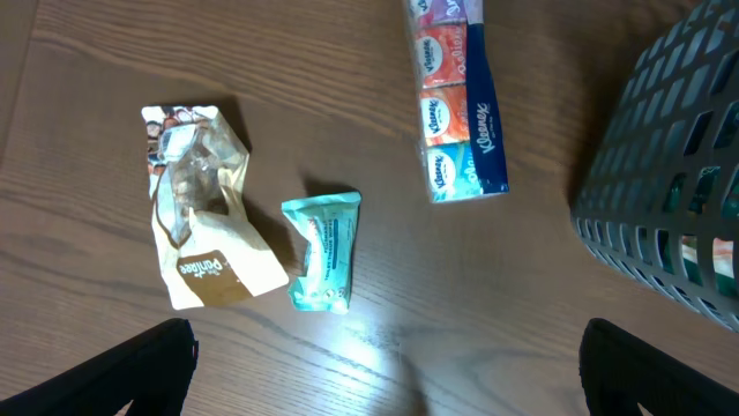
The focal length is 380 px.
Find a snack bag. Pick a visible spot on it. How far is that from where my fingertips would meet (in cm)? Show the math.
Where the fingertips would meet: pixel (367, 341), depth ≈ 9.5 cm
Snack bag: pixel (219, 265), depth ≈ 37.9 cm
Ahead = object depth − fingertip depth = 37.9 − 9.5 = 28.4 cm
Right of the fingertips ≈ -15.3 cm
Down from the fingertips ≈ 2.4 cm
Total distance = √(ahead² + right² + down²) = √(28.4² + (-15.3)² + 2.4²) = 32.3 cm
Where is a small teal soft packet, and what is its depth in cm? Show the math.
Location: (321, 215)
Opposite edges: (321, 195), (321, 310)
Size in the image = 310 − 195 = 115 px
Actual size ≈ 11.7 cm
Depth = focal length × actual size / size in the image = 380 × 11.7 / 115 = 38.7 cm
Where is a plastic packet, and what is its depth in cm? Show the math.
Location: (463, 156)
Opposite edges: (419, 101), (495, 92)
Size in the image = √((495 − 419)² + (101 − 92)²) = 77 px
Actual size ≈ 7.0 cm
Depth = focal length × actual size / size in the image = 380 × 7.0 / 77 = 34.5 cm
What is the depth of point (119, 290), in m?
0.440
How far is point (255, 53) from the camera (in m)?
0.420
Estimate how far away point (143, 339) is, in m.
0.079
